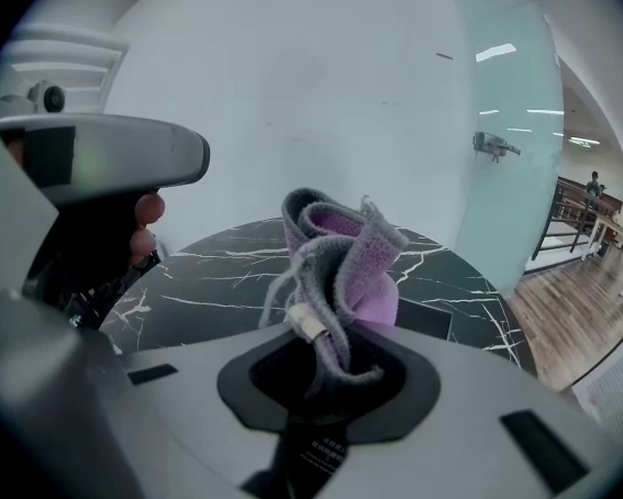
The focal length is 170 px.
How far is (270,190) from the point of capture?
29.26 inches

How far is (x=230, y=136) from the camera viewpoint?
636 millimetres

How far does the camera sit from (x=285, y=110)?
562mm

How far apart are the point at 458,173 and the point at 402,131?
0.33 m

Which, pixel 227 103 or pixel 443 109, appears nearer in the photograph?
pixel 443 109

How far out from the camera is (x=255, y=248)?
422 millimetres

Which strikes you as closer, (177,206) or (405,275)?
(405,275)

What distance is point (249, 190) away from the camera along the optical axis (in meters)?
0.75

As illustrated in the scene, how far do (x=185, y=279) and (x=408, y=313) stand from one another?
419mm

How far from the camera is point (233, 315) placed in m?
0.24

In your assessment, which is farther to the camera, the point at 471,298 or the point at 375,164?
the point at 375,164

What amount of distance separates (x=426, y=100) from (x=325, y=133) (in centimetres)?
46.0

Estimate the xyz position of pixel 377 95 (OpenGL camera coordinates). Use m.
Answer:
(0.249, 0.618, -0.473)

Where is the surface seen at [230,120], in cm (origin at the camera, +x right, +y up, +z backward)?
(-38.4, 57.4, -59.8)

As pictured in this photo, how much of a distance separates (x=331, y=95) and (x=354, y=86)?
0.10 m

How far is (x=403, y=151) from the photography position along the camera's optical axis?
1.849 feet

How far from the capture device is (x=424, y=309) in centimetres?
10.6

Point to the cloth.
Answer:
(337, 250)
